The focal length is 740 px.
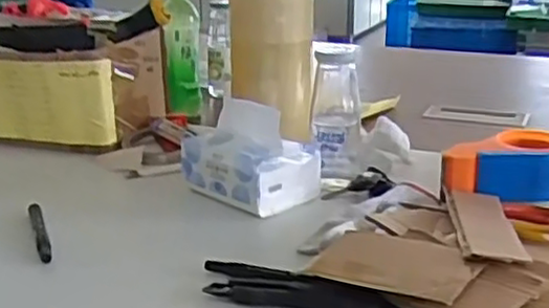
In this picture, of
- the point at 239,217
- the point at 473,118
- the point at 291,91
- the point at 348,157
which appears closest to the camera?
the point at 239,217

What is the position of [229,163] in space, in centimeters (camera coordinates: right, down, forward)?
(-4.8, 1.1, 80.8)

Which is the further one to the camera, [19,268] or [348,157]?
[348,157]

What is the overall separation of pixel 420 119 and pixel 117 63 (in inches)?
19.45

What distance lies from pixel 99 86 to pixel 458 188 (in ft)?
1.54

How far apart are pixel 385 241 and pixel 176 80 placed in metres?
0.58

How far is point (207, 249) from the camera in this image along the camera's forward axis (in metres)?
0.71

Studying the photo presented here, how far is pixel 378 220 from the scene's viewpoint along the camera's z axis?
73.7 centimetres

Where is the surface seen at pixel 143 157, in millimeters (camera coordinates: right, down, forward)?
(-169, 5, 955)

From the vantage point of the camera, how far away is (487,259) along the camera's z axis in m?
0.61

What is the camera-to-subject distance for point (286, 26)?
1.04 meters

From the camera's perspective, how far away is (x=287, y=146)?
0.81 metres

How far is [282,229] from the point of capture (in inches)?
29.72

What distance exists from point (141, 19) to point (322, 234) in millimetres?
481

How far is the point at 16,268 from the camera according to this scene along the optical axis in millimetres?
700

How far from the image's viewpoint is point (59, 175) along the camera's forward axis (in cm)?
91.7

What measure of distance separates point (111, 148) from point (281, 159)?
0.30 meters

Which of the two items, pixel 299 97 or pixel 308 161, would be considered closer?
pixel 308 161

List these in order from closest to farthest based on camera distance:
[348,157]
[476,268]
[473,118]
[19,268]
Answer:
[476,268] → [19,268] → [348,157] → [473,118]

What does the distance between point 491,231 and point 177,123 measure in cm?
52.4

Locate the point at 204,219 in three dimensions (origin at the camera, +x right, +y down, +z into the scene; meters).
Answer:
(-0.074, 0.070, 0.791)

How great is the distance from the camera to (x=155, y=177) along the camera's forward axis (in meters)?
0.92

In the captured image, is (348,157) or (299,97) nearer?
(348,157)
